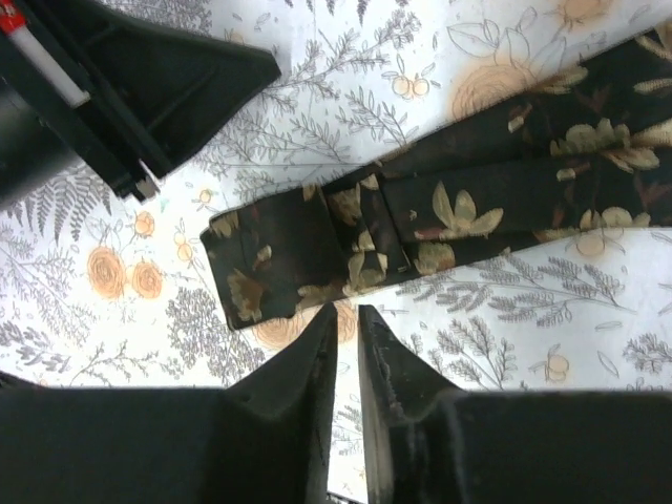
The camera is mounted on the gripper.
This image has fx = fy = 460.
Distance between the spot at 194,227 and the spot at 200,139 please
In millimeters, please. 86
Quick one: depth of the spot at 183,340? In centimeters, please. 31.8
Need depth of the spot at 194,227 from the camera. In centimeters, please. 29.9
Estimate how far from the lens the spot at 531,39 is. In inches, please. 7.9
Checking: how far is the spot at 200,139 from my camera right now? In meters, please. 0.227
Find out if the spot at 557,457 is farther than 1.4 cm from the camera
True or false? True.
